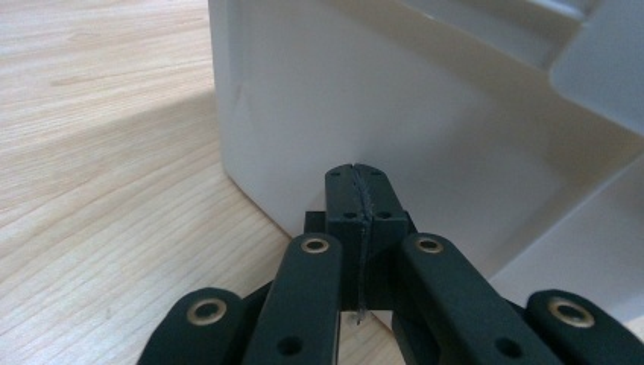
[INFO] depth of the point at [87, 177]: 0.166 m
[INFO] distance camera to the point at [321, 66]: 0.095 m
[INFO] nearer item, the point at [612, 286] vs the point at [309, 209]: The point at [612, 286]
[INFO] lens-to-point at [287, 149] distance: 0.132 m
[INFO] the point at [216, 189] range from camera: 0.176 m
